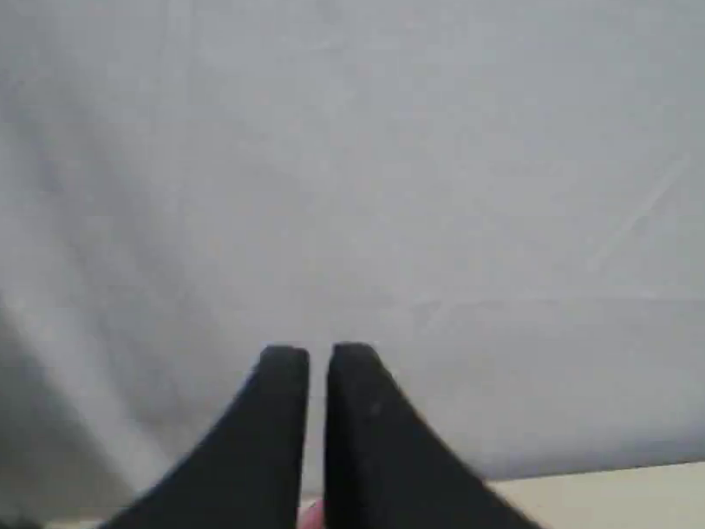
Depth to the white cloth backdrop near (354,155), please.
about 652 millimetres
What distance separates point (48,381) from the camera?
about 825 millimetres
What is the direct line distance between the white cloth backdrop near (354,155) and point (74,24)?
about 264 millimetres
Distance from camera to point (66,519): does it exceed 2000 millimetres? (yes/no)
no
Distance from point (54,45) to point (66,519)?
about 553 millimetres
which is nearer, point (34,465) or point (427,183)
point (427,183)
